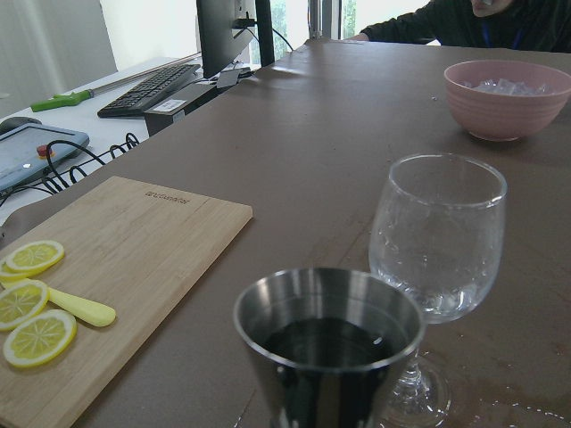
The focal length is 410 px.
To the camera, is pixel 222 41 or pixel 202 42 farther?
pixel 222 41

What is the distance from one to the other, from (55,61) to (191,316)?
2342 mm

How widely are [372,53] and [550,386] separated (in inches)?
42.01

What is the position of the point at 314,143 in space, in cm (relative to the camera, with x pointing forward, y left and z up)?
(72.8, -5.0, 12.9)

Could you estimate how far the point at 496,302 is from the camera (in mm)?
411

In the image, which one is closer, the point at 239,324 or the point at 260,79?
the point at 239,324

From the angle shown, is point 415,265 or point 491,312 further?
point 491,312

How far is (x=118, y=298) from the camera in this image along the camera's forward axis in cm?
41.5

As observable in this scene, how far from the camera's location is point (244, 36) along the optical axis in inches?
46.59

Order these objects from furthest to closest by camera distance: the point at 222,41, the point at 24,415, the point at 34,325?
the point at 222,41 → the point at 34,325 → the point at 24,415

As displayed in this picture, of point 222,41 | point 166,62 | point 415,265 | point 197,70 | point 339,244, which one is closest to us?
point 415,265

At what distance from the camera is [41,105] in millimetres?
1235

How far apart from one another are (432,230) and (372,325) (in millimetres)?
65

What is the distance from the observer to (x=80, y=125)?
112.0 centimetres

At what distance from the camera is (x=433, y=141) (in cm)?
71.5

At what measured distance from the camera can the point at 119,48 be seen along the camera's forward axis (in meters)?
2.220

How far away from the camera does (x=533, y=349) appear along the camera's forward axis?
0.365 metres

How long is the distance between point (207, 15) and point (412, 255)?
0.880 meters

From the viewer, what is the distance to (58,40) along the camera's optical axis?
2.217 m

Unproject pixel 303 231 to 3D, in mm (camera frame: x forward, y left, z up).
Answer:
(521, -22, -19)

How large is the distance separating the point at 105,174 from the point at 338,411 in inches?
24.15

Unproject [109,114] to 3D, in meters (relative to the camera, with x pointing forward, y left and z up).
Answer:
(1.158, 0.493, 0.285)

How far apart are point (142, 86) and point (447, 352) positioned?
4.023 ft
